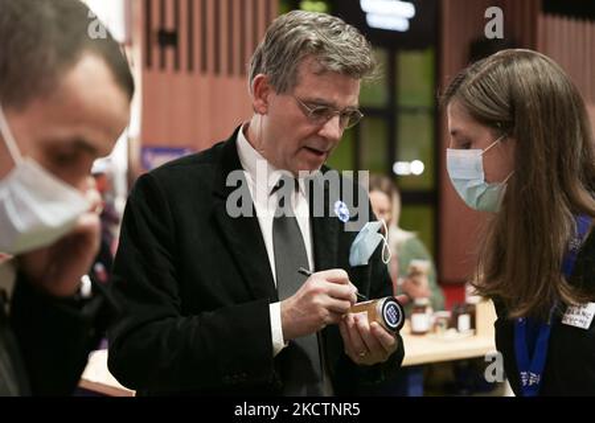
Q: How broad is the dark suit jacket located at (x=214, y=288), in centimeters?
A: 48 centimeters
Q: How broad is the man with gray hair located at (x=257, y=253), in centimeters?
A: 47 centimeters
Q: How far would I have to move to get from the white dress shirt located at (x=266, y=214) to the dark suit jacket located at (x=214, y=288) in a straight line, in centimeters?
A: 17 centimeters
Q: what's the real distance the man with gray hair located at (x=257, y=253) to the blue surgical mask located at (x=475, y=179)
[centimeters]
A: 42 centimeters
